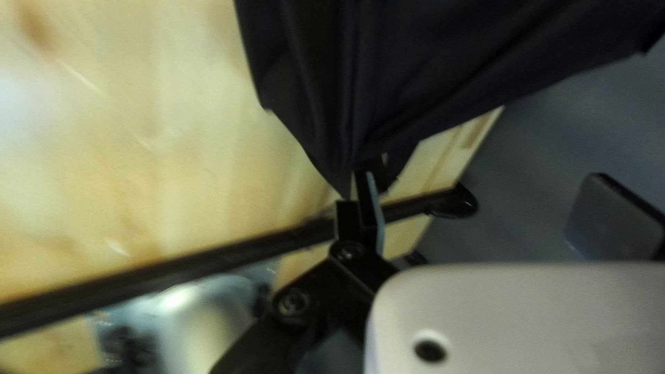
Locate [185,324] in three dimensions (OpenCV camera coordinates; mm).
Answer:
(-118, 119, 305)

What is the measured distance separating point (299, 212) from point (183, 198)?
0.129 metres

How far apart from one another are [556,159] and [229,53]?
0.521 meters

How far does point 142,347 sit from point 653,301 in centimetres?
33.2

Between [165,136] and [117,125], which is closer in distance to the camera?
[117,125]

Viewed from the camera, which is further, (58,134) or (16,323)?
(16,323)

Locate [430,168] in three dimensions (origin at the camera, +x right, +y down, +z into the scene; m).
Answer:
(0.134, -0.018, 0.474)

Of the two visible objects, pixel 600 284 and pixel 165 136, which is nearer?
pixel 600 284

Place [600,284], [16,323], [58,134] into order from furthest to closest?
[16,323] → [58,134] → [600,284]

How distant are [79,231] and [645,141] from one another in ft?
2.053

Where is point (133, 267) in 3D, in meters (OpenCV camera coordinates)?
(-0.166, 0.073, 0.314)

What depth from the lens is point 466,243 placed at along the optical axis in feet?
2.256

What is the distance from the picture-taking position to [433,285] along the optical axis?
0.075 meters

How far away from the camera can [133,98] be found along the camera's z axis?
0.218 metres

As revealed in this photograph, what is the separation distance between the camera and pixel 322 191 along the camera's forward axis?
0.382 meters

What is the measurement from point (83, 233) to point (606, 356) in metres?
0.303

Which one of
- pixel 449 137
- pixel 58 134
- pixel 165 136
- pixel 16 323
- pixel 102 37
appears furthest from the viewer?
pixel 449 137

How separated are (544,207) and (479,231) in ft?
0.406

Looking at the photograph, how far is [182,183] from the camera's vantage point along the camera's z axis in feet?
0.922

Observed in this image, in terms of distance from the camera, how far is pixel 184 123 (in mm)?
247

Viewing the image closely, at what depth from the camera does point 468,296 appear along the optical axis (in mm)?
73

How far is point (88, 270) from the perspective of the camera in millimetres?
291

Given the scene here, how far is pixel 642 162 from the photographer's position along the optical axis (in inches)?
18.53
